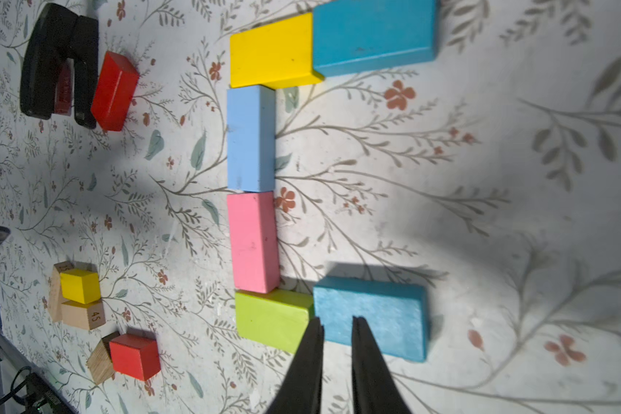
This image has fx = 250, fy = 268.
<question>How wide do my fingers need to spread to hold the plain rectangular wooden block at (249,101)?
1. 0.7 cm
2. 1.2 cm
3. 3.1 cm
4. 1.9 cm</question>
<answer>3</answer>
<question>Of the two, the yellow block at (270,50) and the plain wood block at (375,28), which is closest to the camera?
1. the plain wood block
2. the yellow block</question>
<answer>1</answer>
<question>Say which is nearer to the lens: the black stapler at (64,38) or the plain rectangular wooden block at (249,101).
1. the plain rectangular wooden block
2. the black stapler</question>
<answer>1</answer>
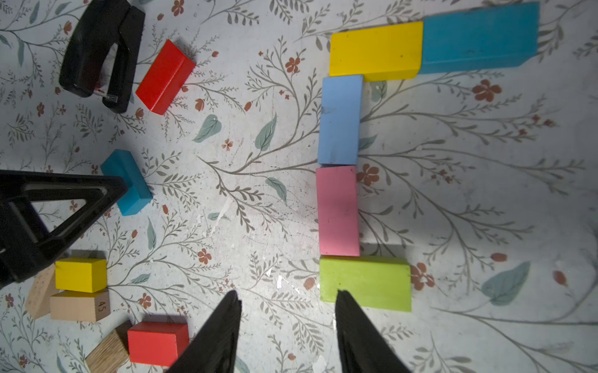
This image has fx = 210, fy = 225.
<question>Of the two, the lime-green block at (374,277) and the black stapler at (111,22), which is closest to the camera?
1. the lime-green block
2. the black stapler</question>
<answer>1</answer>
